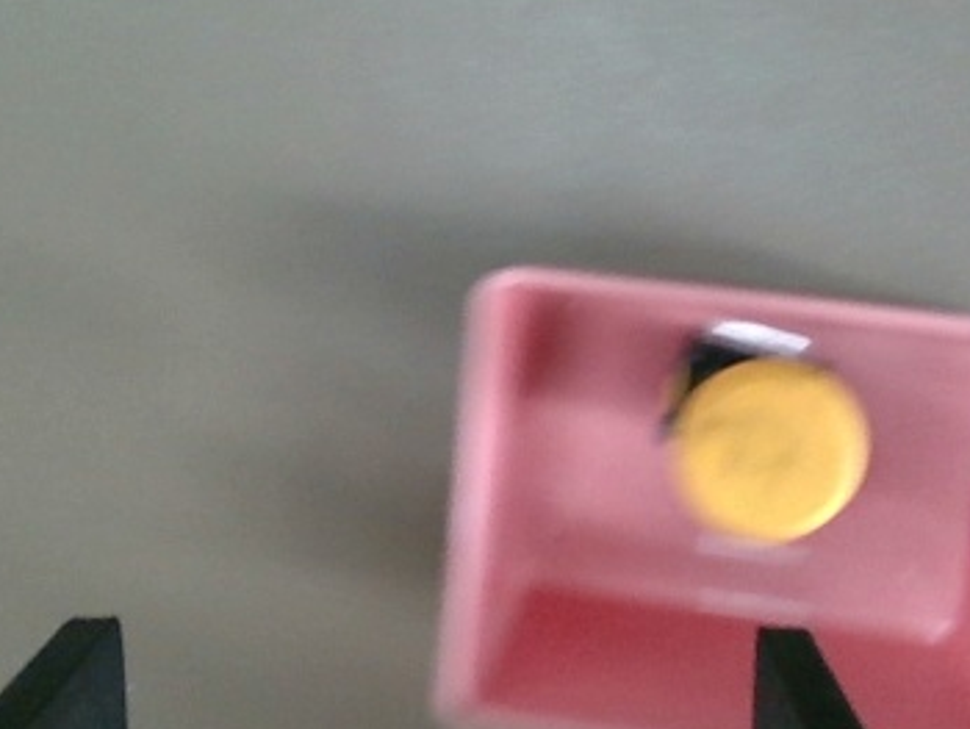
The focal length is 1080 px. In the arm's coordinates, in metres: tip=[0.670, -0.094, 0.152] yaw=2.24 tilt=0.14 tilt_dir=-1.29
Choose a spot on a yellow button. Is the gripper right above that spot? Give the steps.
Yellow button: at (763, 447)
Spot straight below the gripper: (542, 435)
Gap right in the image ≈ 0.055 m
Gap up in the image ≈ 0.016 m
Image right, in the arm's axes = (cos(yaw), sin(yaw)) = (cos(2.24), sin(2.24)) = (-0.620, 0.784)
Image up, in the arm's axes = (-sin(yaw), cos(yaw)) = (-0.784, -0.620)
Move = gap right × image right + gap up × image up = 0.055 × (-0.620, 0.784) + 0.016 × (-0.784, -0.620) = (-0.047, 0.033) m
New position = tip + move = (0.670, -0.094) + (-0.047, 0.033) = (0.623, -0.061) m
Distance to move = √((-0.047)² + 0.033²) = 0.057 m
Lined up (within 0.02 m)? 0.057 ≥ 0.02, so no
